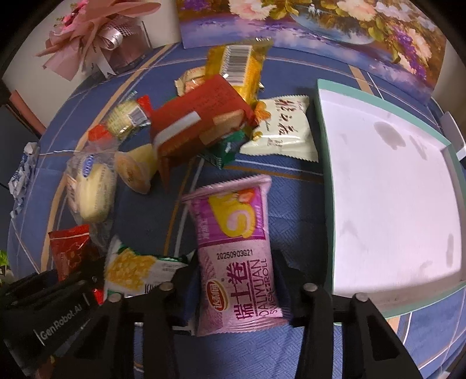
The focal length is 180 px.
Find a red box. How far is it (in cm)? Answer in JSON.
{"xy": [198, 122], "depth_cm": 9.9}
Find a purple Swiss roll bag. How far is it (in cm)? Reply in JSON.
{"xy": [236, 250], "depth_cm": 9.5}
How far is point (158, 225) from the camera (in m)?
0.143
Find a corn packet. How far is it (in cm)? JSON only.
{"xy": [131, 271], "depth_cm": 10.2}
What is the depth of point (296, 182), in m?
0.145
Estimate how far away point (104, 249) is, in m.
0.135
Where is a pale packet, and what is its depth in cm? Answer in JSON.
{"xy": [281, 129], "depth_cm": 14.4}
